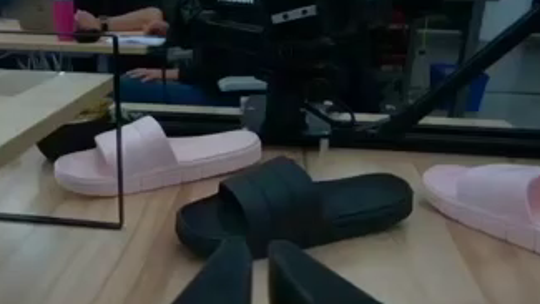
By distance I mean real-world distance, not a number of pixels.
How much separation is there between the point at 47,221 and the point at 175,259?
14.9 centimetres

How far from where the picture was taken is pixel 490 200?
538 millimetres

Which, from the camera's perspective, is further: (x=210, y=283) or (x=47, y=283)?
(x=47, y=283)

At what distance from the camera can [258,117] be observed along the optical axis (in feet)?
2.477

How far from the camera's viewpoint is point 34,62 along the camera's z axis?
2038 millimetres

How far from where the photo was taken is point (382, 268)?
463 mm

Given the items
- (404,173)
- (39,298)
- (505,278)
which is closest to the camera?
(39,298)

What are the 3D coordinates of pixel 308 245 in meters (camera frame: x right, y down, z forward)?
(0.033, 0.085, 0.493)

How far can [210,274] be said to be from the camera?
0.087m

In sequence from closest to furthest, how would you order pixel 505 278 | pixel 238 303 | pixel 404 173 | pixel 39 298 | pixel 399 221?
pixel 238 303 < pixel 39 298 < pixel 505 278 < pixel 399 221 < pixel 404 173

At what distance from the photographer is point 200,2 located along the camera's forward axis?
2.667 ft

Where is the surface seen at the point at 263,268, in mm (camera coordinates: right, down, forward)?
(-7, 99, 456)

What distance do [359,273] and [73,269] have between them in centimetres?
24.0

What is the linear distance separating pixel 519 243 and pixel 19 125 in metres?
0.446

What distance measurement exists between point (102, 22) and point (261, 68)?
1.578 meters

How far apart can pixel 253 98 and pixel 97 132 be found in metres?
0.236

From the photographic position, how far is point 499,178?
542mm

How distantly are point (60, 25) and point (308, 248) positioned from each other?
5.933ft

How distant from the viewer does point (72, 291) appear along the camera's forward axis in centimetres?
40.2

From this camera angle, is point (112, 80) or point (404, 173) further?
point (404, 173)

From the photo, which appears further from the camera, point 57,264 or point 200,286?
point 57,264

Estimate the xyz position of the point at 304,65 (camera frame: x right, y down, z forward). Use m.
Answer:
(0.040, -0.105, 0.673)

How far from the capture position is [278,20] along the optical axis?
586 mm
